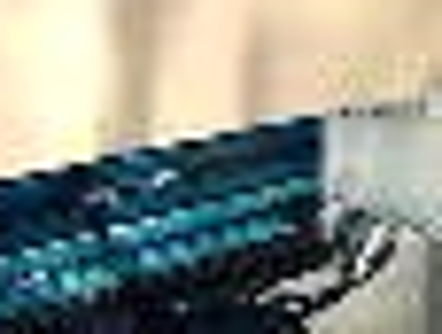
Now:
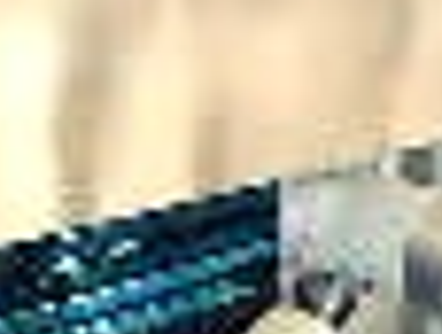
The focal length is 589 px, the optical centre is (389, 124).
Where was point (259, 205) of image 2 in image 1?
[305, 140]
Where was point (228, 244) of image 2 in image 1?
[265, 181]
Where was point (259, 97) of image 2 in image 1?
[315, 23]
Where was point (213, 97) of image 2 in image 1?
[266, 25]
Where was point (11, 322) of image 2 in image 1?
[44, 252]
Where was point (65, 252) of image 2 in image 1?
[101, 182]
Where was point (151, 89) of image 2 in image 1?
[201, 14]
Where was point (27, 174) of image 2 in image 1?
[62, 102]
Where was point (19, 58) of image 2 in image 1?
out of view
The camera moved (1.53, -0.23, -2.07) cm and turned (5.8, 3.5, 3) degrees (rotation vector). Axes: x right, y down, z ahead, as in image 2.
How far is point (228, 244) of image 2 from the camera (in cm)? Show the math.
In image 1: (265, 181)
Lens distortion: small
With the camera's turn undone = (265, 181) rotated by (-5.8, -3.5, -3) degrees = (229, 251)
Parallax in y = 251 - 244 = 7 px, too small to triangulate
Depth: about 45.2 cm
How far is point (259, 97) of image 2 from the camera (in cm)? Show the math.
In image 1: (315, 23)
Lens distortion: small
With the camera's turn undone = (315, 23) rotated by (-5.8, -3.5, -3) degrees = (276, 88)
Parallax in x = 276 - 259 = 17 px
Pixels from centre = 276 - 389 = -113 px
Depth = (focal length * move right - pixels from centre * move ahead) / parallax = (589 * 1.53 - (-113) * (-2.07)) / 17 = (901.17 - 233.91) / 17 = 667.26 / 17 = 39.3 cm
